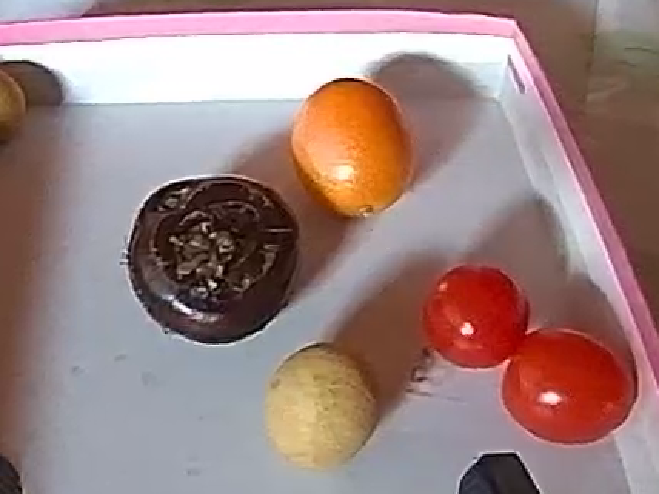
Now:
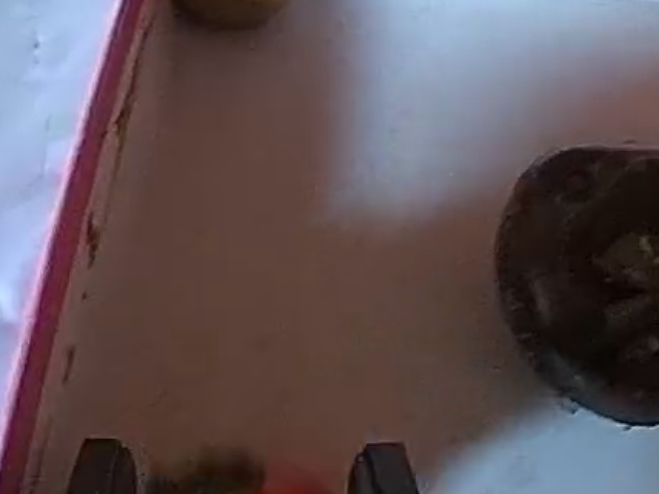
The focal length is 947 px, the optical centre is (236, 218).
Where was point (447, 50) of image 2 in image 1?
[126, 146]
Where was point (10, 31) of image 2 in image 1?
out of view
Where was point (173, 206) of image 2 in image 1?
out of view
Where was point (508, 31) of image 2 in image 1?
[169, 129]
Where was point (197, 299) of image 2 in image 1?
out of view
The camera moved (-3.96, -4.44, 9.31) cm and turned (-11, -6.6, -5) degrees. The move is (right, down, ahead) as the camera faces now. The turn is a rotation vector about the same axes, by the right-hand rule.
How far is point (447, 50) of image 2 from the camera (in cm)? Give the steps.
Same point in image 1: (126, 146)
Lens distortion: small
Without the rotation = (126, 146) rotated by (11, 6.6, 5) degrees = (249, -46)
Parallax in x = 249 − 447 = -198 px
Pixels from centre = 249 − 236 = 13 px
Depth = (focal length × move right − pixels from centre × move ahead) ÷ parallax = (947 × (-3.96) − 13 × 9.31) ÷ (-198) = (-3750.12 − 121.03) ÷ (-198) = -3871.15 ÷ (-198) = 19.6 cm
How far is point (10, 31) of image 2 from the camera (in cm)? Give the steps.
Same point in image 1: out of view, so can't triangulate
Depth ≈ 20.0 cm
